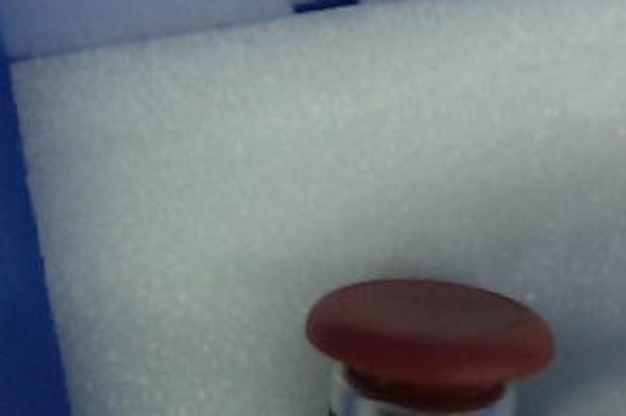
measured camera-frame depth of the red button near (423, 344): 14.0 cm.
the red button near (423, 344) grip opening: 3.5 cm.
